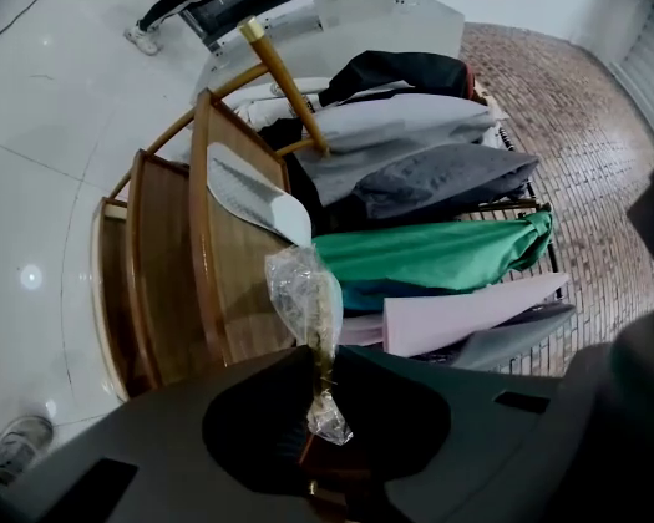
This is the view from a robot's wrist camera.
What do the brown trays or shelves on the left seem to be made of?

Wood

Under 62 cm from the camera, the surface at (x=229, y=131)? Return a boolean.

True

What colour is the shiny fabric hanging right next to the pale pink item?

The shiny fabric is green.

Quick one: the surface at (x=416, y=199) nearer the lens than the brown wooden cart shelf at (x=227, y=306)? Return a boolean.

False

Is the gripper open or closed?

The gripper looks closed around an item in clear, crinkly wrapping.

